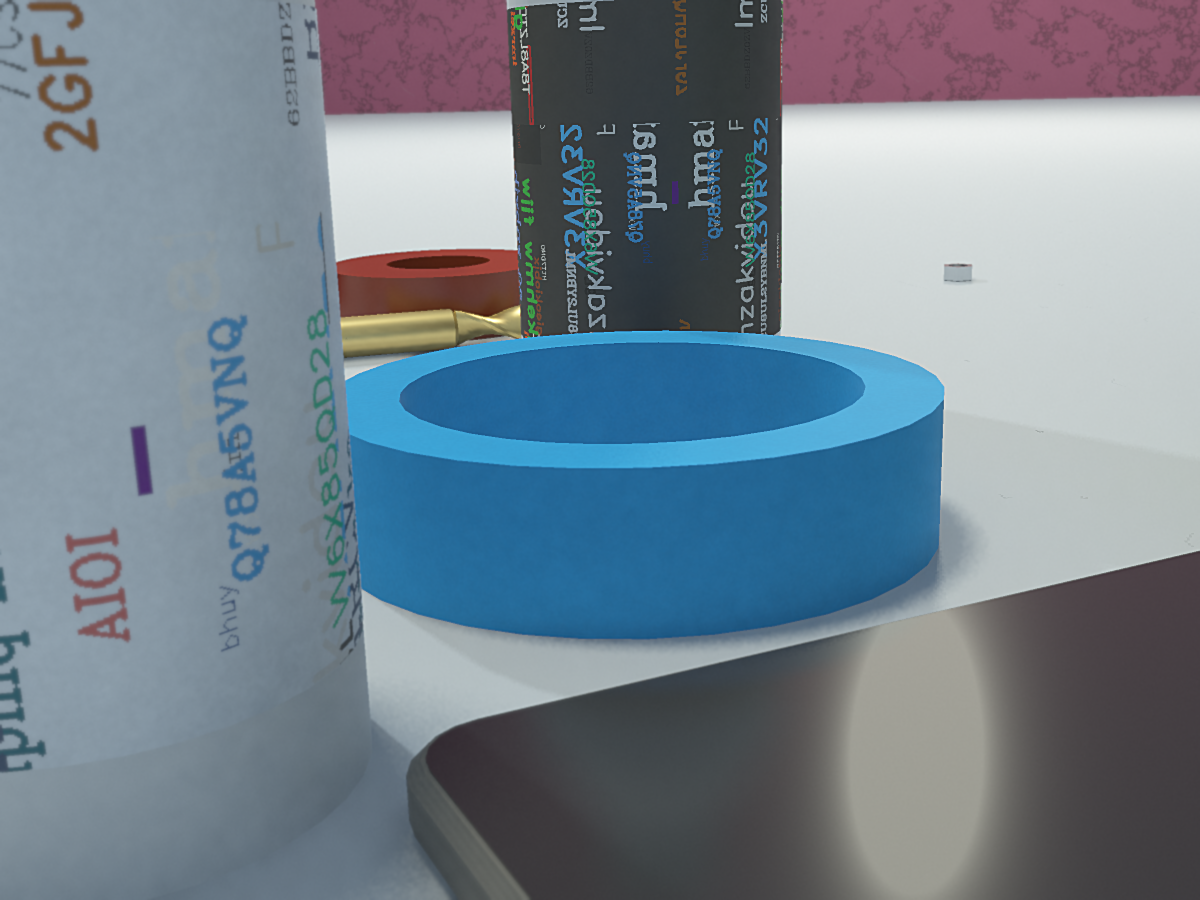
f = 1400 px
Question: Estimate the true distance between the nut seen at (957, 272) and point (957, 107). A rough figure will do. Reply in plain English.
Answer: distance from the nut seen at (957, 272) to point (957, 107) is roughly 2097 mm

Question: What's the spatial distance between point (22, 748) and point (842, 396)? A rough figure will do. Reply in plain English.
Answer: Point (842, 396) lies at a distance from point (22, 748) of about 154 mm.

Question: Is the nut seen at (957, 272) farther from the camera than point (842, 396)? True or false?
Answer: True.

